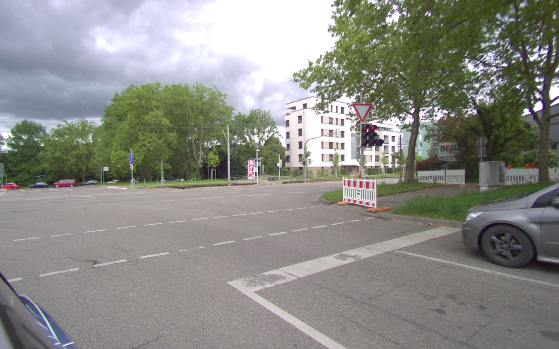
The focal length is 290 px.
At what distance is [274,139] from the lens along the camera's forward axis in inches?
2475

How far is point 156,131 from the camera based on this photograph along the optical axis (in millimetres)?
48397

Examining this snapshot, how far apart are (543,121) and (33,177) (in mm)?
95577

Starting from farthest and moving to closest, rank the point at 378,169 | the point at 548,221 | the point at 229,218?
the point at 378,169 → the point at 229,218 → the point at 548,221

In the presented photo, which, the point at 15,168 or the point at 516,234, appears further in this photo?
the point at 15,168

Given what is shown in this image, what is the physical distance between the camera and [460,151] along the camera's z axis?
77.9 feet

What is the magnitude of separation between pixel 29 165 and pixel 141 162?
47.0 metres

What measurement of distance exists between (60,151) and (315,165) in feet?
206

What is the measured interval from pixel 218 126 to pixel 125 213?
4668 cm

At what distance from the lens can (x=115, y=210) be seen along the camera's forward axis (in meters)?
12.0

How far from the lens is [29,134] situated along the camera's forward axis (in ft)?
249

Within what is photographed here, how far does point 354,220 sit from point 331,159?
62.5 meters

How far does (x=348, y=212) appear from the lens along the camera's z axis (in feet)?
33.0

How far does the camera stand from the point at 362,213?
987 cm

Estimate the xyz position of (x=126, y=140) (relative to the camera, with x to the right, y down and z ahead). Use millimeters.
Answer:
(-23812, -5142, 46608)

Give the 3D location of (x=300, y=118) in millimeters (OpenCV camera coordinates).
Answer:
(5674, -12082, 65868)

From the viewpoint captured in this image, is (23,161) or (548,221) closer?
(548,221)

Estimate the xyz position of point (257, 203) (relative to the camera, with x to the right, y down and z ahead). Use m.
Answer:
(-0.84, 1.35, 13.47)

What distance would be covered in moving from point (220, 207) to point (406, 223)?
730 cm

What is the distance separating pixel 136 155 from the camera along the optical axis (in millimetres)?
45097

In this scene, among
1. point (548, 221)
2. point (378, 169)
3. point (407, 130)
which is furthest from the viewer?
point (378, 169)

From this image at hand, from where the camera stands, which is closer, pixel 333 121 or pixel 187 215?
pixel 187 215

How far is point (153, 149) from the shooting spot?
4730 cm
